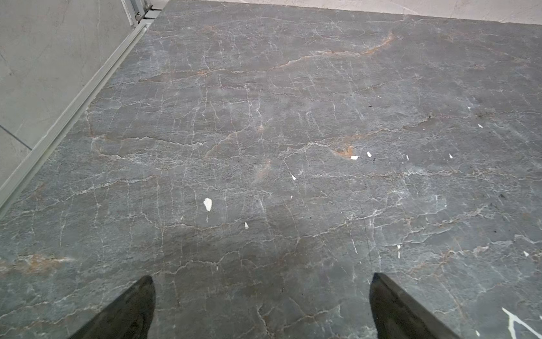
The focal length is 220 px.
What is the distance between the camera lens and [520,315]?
137mm

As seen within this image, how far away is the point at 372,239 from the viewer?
0.156 metres

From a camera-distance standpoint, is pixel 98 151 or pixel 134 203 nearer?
pixel 134 203

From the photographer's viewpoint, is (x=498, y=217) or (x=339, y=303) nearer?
(x=339, y=303)

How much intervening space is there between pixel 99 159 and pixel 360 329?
22.7 cm

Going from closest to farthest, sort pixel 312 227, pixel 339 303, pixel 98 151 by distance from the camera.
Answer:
pixel 339 303 → pixel 312 227 → pixel 98 151

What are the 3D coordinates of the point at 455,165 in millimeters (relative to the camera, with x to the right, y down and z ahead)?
(158, -3, 192)

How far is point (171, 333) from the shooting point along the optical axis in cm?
12.3

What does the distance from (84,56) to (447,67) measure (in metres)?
0.475

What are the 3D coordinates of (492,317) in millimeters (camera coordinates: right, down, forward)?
(132, 83, 135)

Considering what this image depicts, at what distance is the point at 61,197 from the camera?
0.528ft

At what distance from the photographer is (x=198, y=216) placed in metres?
0.159

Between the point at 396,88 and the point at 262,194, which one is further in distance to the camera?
the point at 396,88

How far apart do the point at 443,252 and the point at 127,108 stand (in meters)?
0.291

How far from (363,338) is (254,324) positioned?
62 millimetres

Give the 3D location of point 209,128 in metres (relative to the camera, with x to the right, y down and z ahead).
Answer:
(-0.059, -0.037, 0.203)

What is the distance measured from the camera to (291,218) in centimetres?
16.1

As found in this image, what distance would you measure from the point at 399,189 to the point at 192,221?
0.536ft

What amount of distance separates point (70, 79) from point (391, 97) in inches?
15.60

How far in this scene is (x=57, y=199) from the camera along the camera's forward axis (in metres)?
0.160

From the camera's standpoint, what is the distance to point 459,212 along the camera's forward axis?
169 millimetres

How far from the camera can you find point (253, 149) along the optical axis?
0.192 m

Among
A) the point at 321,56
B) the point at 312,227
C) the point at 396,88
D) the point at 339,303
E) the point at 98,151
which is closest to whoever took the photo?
the point at 339,303
